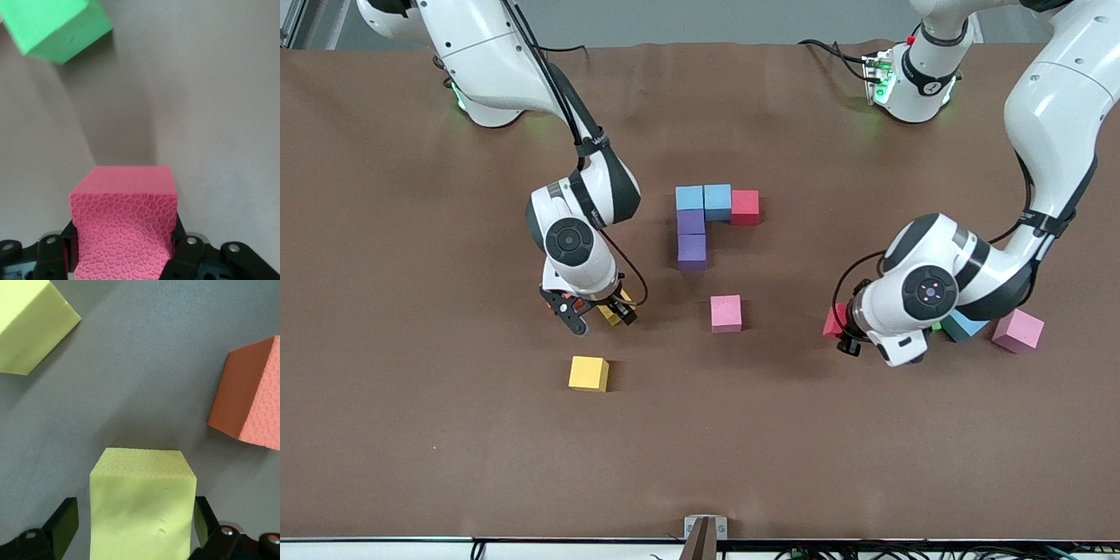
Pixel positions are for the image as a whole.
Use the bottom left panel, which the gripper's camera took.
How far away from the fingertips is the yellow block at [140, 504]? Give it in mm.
39
